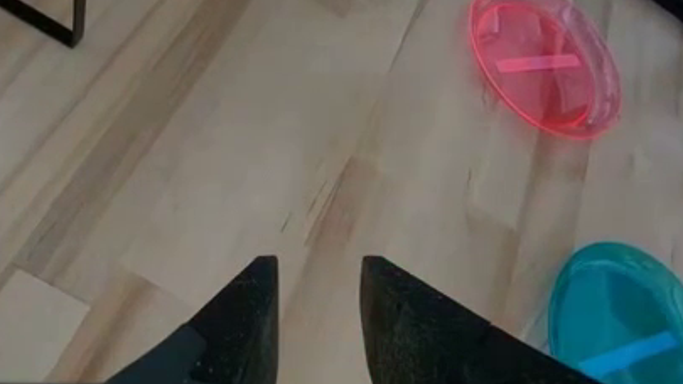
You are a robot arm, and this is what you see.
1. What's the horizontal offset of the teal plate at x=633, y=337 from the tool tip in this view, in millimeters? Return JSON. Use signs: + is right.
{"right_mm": 248}
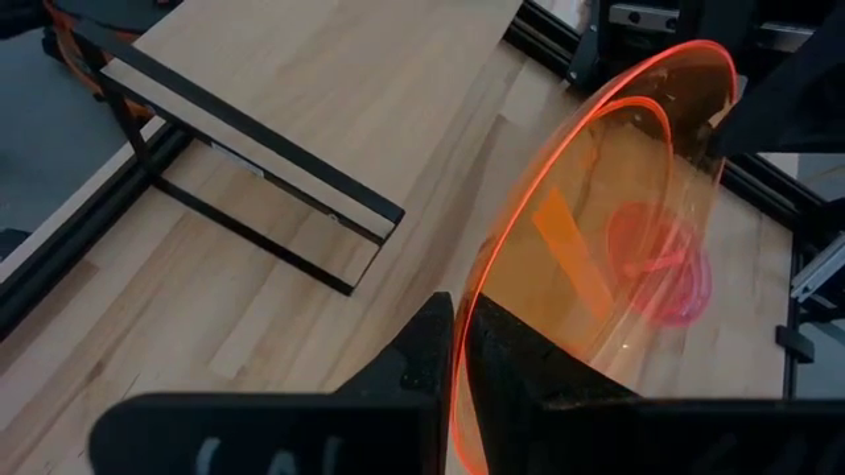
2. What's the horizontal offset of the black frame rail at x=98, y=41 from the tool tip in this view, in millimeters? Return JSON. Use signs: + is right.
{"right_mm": -181}
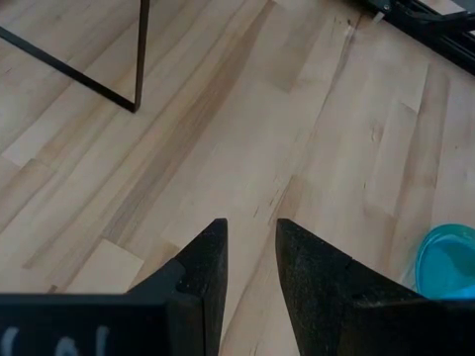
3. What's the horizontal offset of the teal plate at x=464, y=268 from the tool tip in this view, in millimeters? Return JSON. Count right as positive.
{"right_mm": 274}
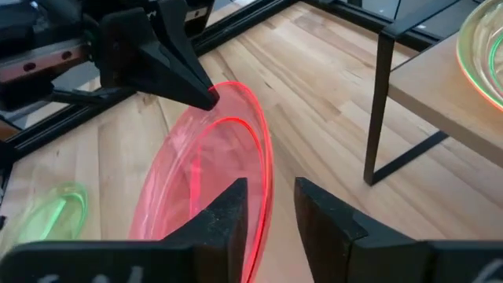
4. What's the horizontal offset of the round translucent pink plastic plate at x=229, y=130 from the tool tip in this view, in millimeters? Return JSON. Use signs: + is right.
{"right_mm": -24}
